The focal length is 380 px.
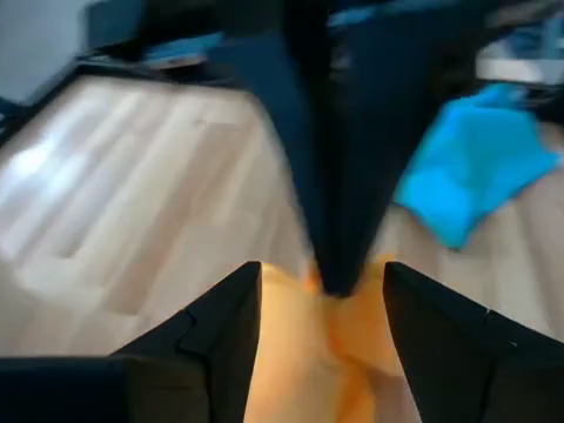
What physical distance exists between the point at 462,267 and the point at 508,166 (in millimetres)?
155

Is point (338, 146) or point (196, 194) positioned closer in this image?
point (338, 146)

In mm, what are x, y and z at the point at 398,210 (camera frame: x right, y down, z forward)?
(126, -1, 405)

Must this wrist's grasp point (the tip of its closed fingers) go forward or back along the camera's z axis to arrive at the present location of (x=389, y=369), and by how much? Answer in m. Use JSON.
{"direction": "forward", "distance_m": 0.184}

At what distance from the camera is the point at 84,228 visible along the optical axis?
39.7cm

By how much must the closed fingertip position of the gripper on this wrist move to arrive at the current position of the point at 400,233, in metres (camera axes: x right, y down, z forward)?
(0.107, 0.002, 0.277)

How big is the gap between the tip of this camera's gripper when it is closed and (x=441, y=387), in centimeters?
4.2

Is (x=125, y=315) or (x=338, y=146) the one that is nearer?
(x=338, y=146)

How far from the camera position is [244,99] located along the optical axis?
1.844 ft

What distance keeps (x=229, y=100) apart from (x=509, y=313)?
1.448 ft

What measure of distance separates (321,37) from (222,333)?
86mm

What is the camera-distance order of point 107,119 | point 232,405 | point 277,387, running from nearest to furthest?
point 232,405 < point 277,387 < point 107,119

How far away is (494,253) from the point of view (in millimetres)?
365

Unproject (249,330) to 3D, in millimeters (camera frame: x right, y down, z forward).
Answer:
(-7, 27, 87)

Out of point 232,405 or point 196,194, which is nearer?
point 232,405

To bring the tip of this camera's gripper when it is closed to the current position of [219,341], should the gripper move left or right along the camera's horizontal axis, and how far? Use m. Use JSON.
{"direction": "left", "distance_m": 0.024}

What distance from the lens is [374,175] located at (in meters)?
0.12

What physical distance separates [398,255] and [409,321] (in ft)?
0.96

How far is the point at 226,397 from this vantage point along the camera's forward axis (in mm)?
69

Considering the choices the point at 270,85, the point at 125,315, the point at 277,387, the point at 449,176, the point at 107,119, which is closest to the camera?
the point at 270,85

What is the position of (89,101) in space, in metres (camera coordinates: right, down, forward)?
(-0.281, -0.161, 0.564)

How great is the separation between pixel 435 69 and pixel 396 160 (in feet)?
0.09

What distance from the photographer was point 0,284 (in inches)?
11.52

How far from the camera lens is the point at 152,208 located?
416 millimetres

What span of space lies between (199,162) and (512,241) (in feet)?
1.18

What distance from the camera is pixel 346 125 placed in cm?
11.2

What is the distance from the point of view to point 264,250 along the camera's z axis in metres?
0.38
